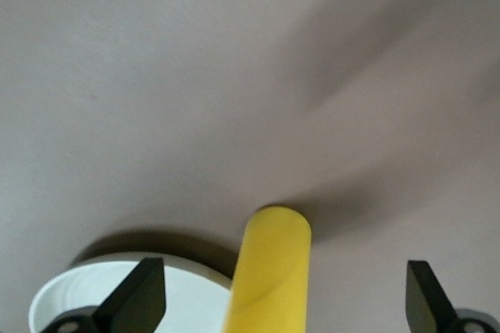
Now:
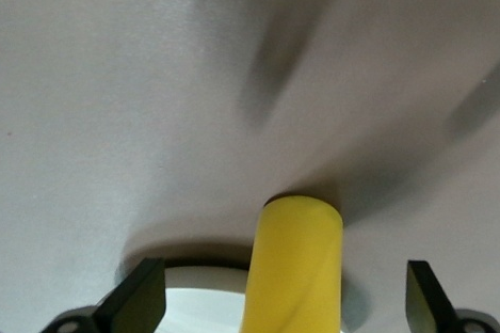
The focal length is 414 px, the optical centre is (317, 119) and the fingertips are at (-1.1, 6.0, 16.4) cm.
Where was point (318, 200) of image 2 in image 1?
[301, 215]
